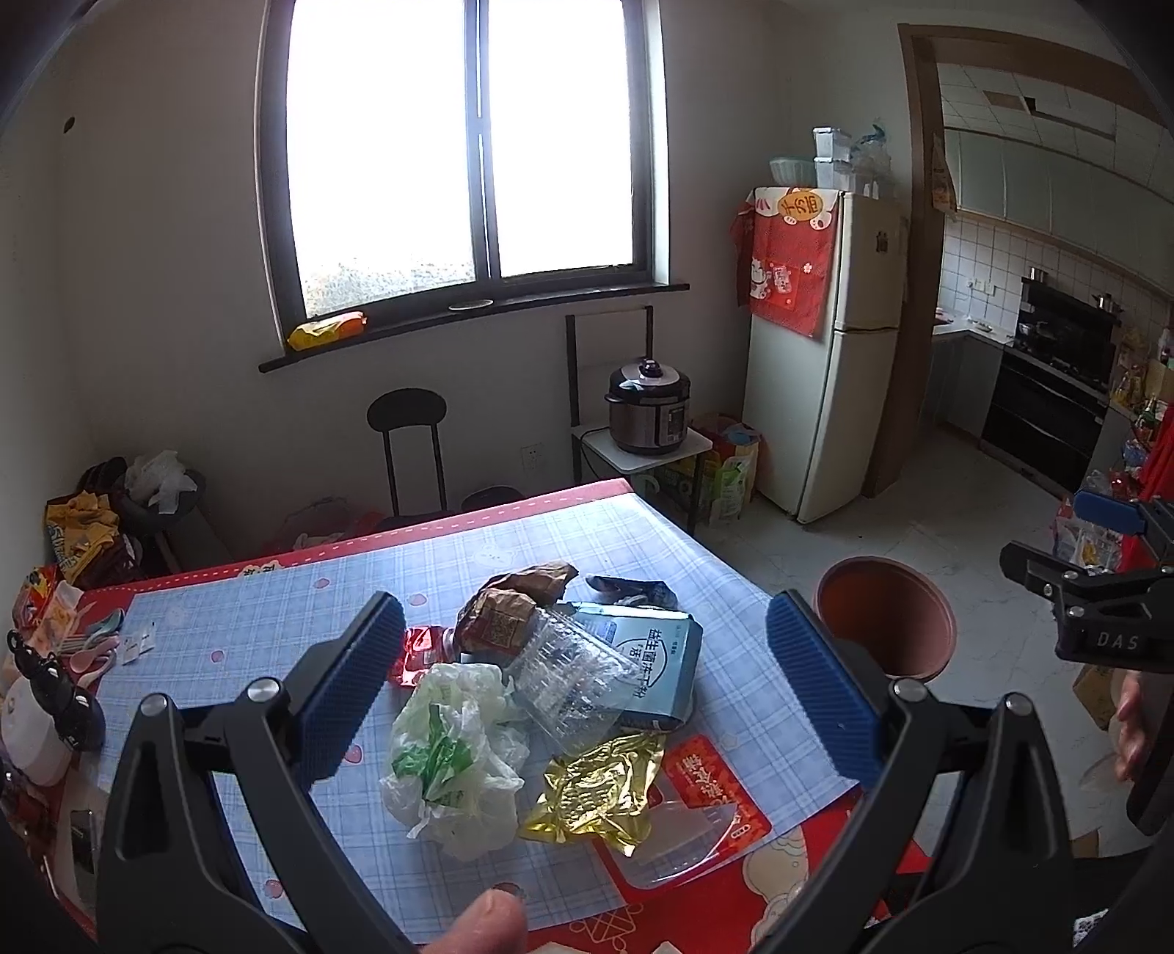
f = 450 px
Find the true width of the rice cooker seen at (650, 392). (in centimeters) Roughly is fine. 26 centimeters wide.
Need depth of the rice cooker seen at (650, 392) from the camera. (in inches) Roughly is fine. Close to 55 inches.
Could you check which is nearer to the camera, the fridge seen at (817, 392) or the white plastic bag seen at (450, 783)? The nearer one is the white plastic bag.
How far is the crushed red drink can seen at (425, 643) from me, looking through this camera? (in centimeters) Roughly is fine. The depth is 50 centimeters.
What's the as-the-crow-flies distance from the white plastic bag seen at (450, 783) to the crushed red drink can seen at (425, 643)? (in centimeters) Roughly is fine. Looks like 23 centimeters.
